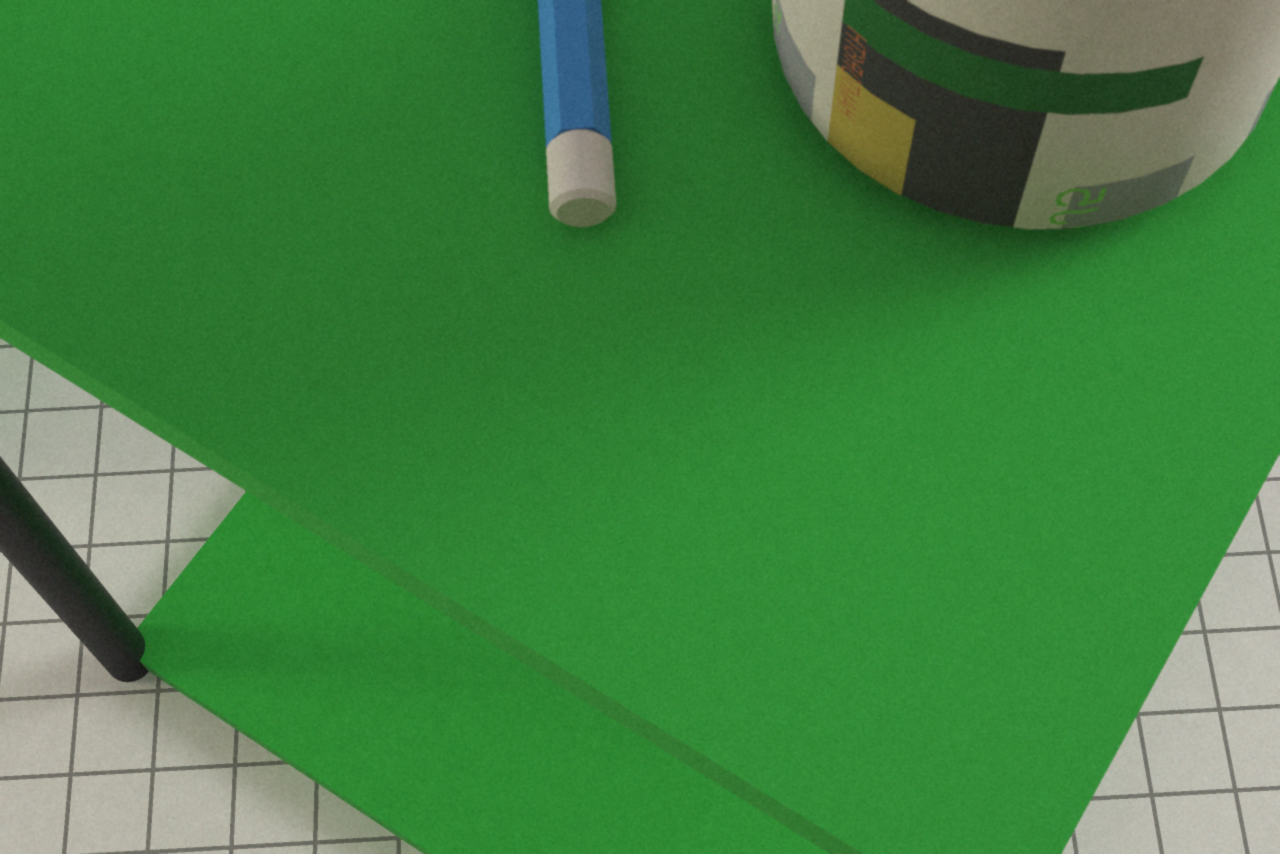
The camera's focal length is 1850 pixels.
* **the surface at (961, 239) depth:** 28.4 cm
* **depth excess of the surface at (342, 122) over the surface at (854, 849):** 5.2 cm
* **the surface at (1143, 12)–the surface at (297, 54) distance:** 13.8 cm
* **farther target (the surface at (1143, 12), the surface at (297, 54)):** the surface at (297, 54)
